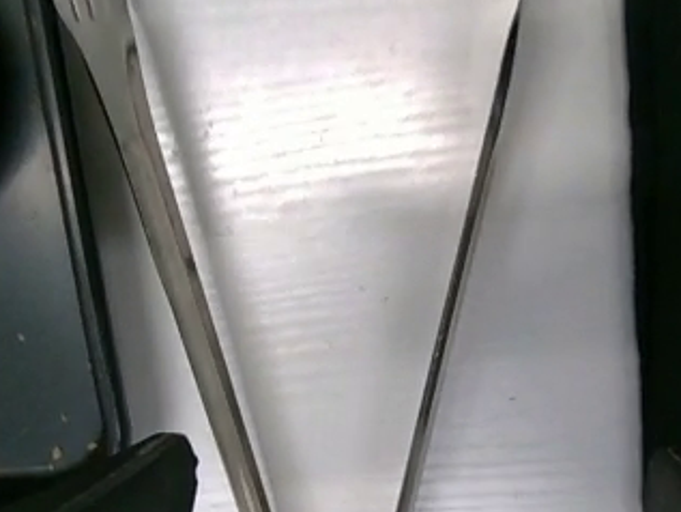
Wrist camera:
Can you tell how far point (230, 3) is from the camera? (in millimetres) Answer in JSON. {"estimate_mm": 243}
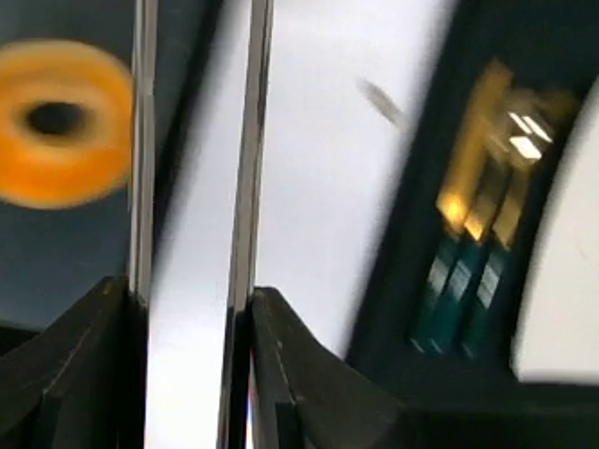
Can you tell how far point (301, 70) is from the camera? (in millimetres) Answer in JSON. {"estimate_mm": 419}
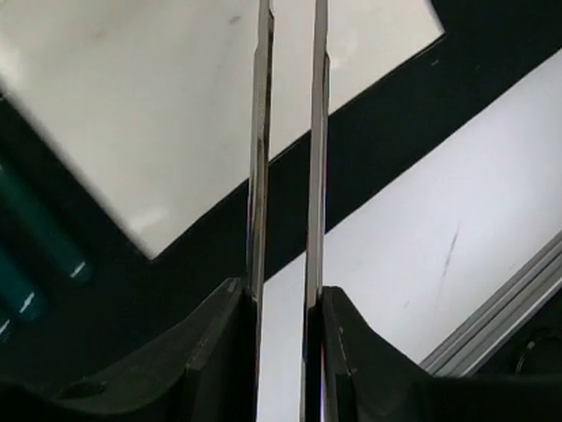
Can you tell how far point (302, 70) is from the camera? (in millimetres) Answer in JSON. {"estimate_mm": 289}
